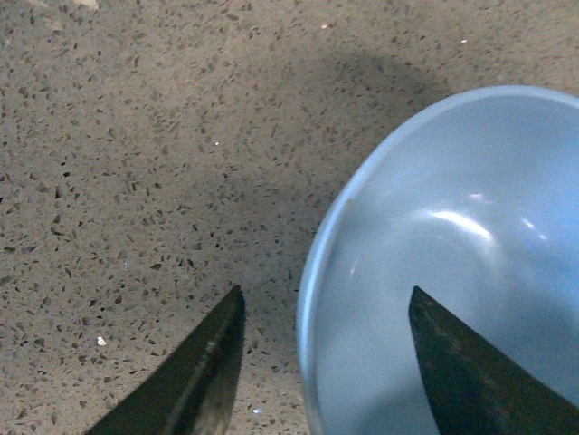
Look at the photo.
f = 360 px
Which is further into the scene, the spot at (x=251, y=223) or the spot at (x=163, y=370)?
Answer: spot at (x=251, y=223)
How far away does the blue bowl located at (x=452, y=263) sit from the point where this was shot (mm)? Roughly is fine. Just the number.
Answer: 142
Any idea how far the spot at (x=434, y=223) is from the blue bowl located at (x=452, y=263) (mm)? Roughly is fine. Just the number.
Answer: 18
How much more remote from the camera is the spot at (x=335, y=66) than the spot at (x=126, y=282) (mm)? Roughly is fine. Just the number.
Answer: 24
